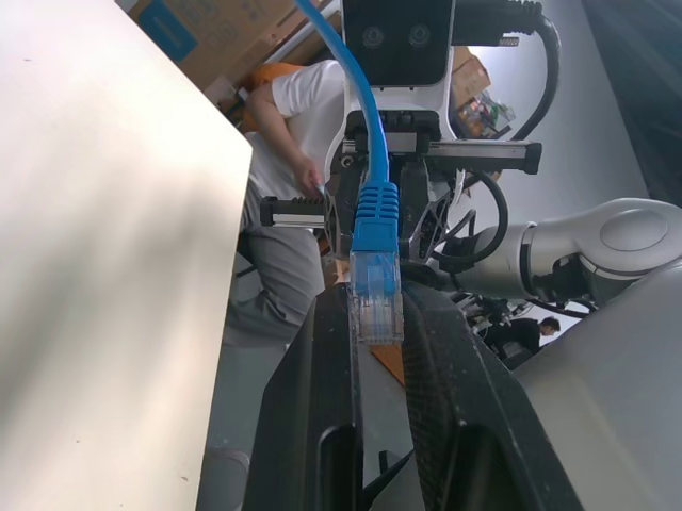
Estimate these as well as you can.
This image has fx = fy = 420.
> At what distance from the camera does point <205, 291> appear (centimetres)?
33.0 centimetres.
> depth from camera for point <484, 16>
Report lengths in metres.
0.165 metres.
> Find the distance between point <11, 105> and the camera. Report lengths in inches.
10.5 inches.
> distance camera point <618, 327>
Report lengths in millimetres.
256 millimetres.
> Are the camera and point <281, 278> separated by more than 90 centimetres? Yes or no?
Yes.
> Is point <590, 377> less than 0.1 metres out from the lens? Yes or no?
No.
